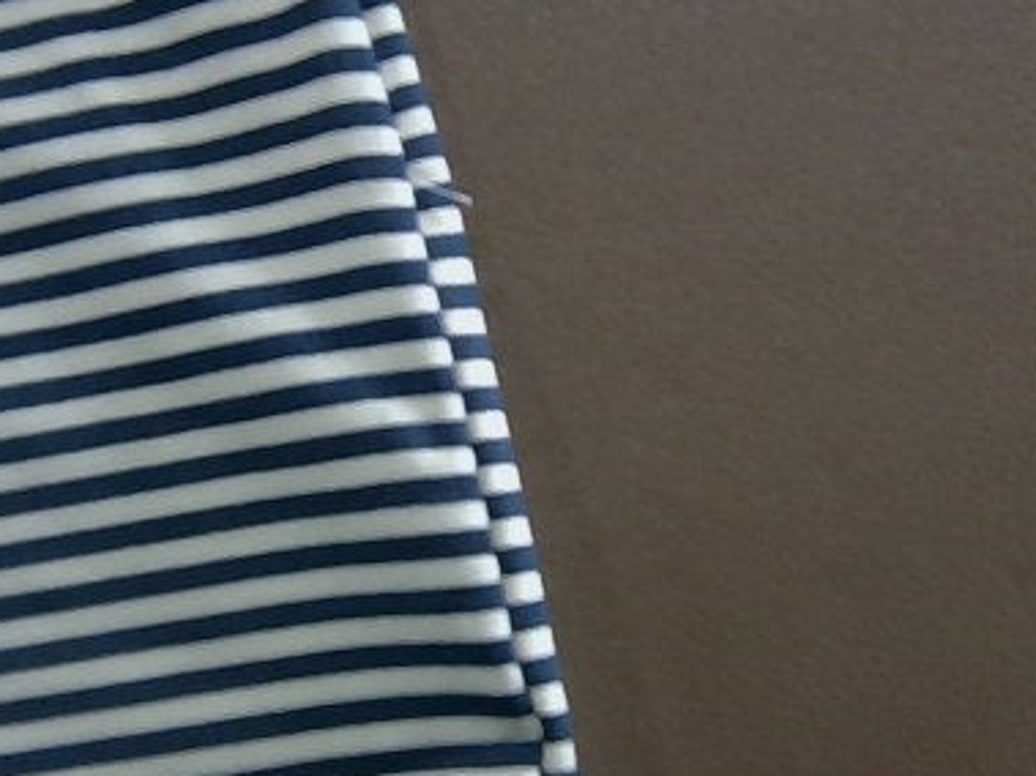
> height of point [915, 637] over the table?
Around 0.0 inches.
